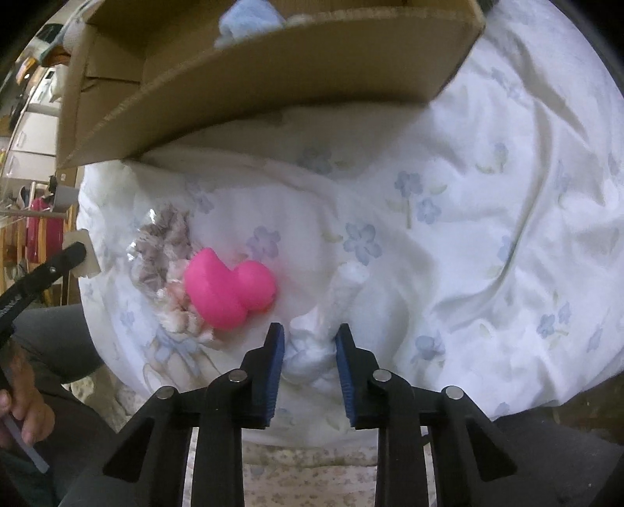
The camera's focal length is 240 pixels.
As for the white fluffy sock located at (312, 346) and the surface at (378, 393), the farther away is the white fluffy sock located at (312, 346).
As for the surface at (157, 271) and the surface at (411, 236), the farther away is the surface at (157, 271).
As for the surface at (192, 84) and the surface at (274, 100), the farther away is the surface at (274, 100).
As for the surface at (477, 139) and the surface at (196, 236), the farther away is the surface at (196, 236).
